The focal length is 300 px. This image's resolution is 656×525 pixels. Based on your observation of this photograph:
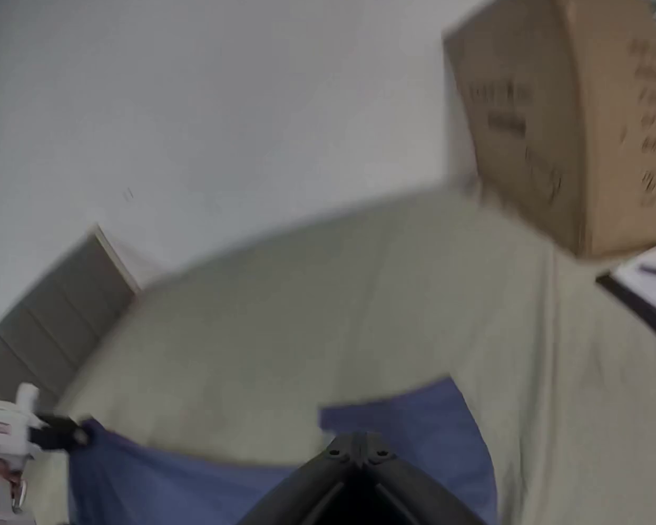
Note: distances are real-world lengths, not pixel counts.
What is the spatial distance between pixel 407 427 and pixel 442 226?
474 millimetres

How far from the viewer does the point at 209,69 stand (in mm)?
817

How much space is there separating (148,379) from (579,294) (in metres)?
0.821

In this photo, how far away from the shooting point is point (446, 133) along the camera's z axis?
0.868m

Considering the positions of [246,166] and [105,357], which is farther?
[246,166]

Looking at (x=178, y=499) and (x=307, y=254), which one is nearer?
(x=178, y=499)

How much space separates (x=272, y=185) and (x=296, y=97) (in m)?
0.306

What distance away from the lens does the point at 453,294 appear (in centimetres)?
43.6

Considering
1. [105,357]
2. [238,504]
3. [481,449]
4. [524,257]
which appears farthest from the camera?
[105,357]

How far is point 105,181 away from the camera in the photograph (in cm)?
101.7

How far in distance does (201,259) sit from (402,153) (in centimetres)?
81.3

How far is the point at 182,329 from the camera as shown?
26.44 inches

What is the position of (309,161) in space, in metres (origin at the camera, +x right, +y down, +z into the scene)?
(-0.064, -0.334, 0.963)

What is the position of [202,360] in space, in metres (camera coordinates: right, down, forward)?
(-0.248, 0.182, 0.529)

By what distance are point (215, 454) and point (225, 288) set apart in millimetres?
488

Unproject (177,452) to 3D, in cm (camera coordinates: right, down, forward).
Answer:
(-23.8, 27.4, 35.5)

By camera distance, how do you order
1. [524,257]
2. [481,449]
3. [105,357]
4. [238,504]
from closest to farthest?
[481,449], [238,504], [524,257], [105,357]

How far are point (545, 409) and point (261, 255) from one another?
786 millimetres

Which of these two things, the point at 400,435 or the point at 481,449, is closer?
the point at 481,449

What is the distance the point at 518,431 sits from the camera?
226mm

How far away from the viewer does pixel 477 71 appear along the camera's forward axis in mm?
606

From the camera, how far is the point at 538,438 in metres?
0.209

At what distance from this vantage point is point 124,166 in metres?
0.987
